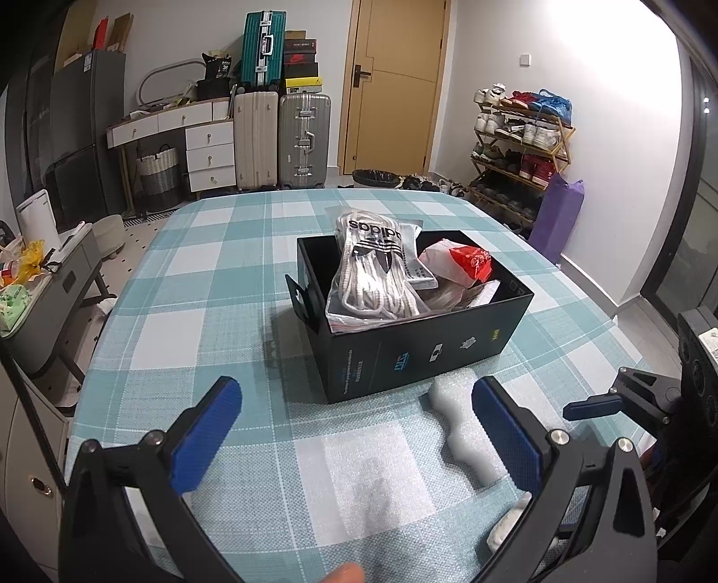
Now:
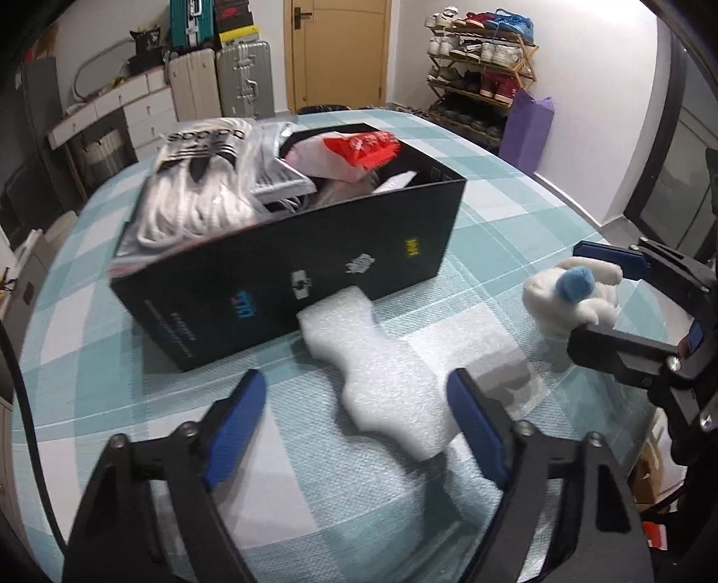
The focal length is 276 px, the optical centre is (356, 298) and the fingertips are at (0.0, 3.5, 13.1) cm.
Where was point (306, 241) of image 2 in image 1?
[450, 327]
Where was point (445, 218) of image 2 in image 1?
[516, 318]
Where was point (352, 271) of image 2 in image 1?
[463, 346]
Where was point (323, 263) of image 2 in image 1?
[451, 340]
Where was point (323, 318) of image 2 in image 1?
[450, 384]
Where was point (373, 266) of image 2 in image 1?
[473, 344]
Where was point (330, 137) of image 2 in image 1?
[451, 248]
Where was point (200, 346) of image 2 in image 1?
[356, 386]
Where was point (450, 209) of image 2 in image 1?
[520, 313]
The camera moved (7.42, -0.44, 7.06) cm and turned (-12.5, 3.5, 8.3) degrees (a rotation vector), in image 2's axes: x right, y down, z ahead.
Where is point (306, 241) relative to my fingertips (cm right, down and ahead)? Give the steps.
Same point in image 1: (450, 327)
Lens distortion: small
Corrected for the turn = (450, 327) rotated by (12.5, -3.5, -8.3) degrees = (431, 254)
Parallax in x = 431 − 306 = 125 px
Pixels from centre = 431 − 356 = 75 px
Depth = (focal length × move right − pixels from centre × move ahead) / parallax = (276 × 7.42 − 75 × 7.06) / 125 = (2047.92 − 529.5) / 125 = 1518.42 / 125 = 12.1 cm
Right of the camera = (x − centre x) × depth / focal length = (306 − 356) × 12.1 / 276 = -2.2 cm
Down from the camera = (y − centre y) × depth / focal length = (241 − 298) × 12.1 / 276 = -2.5 cm
Offset = (right, down, depth) − fingertips = (-2.2, -2.5, 12.1) − (0.0, 3.5, 13.1) = (-2.2, -6.0, -1.0) cm
Would closing now pinch that exact spot? no
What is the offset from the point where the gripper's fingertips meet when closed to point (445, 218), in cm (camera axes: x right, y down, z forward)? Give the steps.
Same point in image 1: (516, 318)
Lens distortion: too large to triangulate
Depth ≈ 14.5 cm
Right of the camera ≈ 5.0 cm
Down from the camera ≈ -4.5 cm
Offset = (right, down, depth) − fingertips = (5.0, -4.5, 14.5) − (0.0, 3.5, 13.1) = (5.0, -8.0, 1.4) cm
Would closing now pinch that exact spot? no
